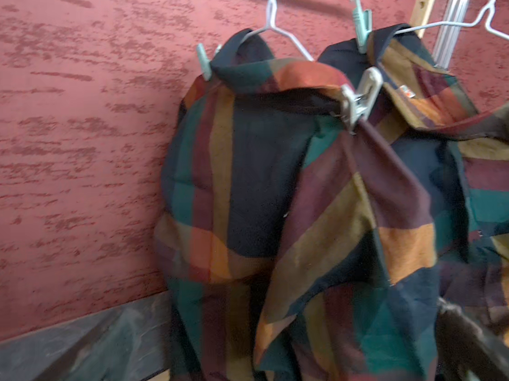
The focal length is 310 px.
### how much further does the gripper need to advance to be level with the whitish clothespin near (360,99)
about 131 mm

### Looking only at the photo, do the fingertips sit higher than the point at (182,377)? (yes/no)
yes

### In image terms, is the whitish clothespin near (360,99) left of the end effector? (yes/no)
no

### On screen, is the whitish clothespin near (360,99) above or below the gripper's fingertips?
above

